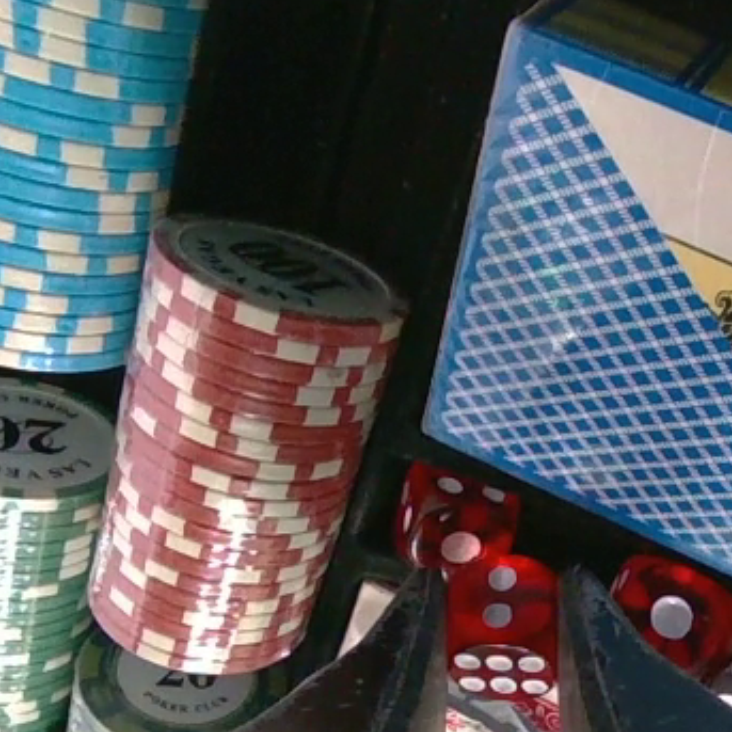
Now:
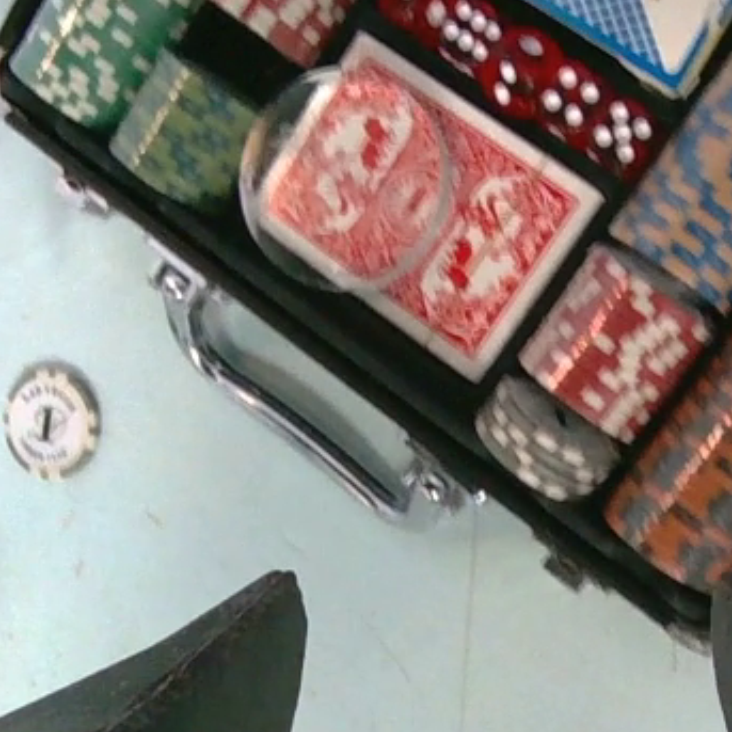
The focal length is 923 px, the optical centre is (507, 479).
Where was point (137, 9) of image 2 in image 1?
[16, 627]
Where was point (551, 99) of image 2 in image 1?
[723, 694]
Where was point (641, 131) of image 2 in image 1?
out of view
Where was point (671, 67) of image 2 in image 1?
out of view
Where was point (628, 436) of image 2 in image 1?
out of view
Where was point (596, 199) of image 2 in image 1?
out of view
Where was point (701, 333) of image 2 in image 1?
out of view
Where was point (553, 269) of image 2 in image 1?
out of view
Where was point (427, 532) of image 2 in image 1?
out of view
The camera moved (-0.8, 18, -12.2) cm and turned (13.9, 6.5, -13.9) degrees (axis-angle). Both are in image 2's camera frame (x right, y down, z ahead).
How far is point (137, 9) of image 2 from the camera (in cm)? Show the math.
In image 1: (16, 627)
Lens distortion: small
With the camera's turn undone = (16, 627) rotated by (-13.9, -6.5, 13.9) degrees = (-215, 732)
Disparity in y = 732 - 9 = 723 px
Pixels from centre = 732 - 479 = 253 px
Depth = (focal length * move down - pixels from centre * move ahead) / disparity = (923 * 18 - 253 * (-12.2)) / 723 = (16614 - (-3086.6)) / 723 = 19700.6 / 723 = 27.2 cm
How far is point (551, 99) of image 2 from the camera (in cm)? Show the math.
In image 1: (723, 694)
Lens distortion: small
With the camera's turn undone = (723, 694) rotated by (-13.9, -6.5, 13.9) degrees = (540, 980)
Disparity in y = 980 - 99 = 881 px
Pixels from centre = 980 - 479 = 501 px
Depth = (focal length * move down - pixels from centre * move ahead) / disparity = (923 * 18 - 501 * (-12.2)) / 881 = (16614 - (-6112.2)) / 881 = 22726.2 / 881 = 25.8 cm
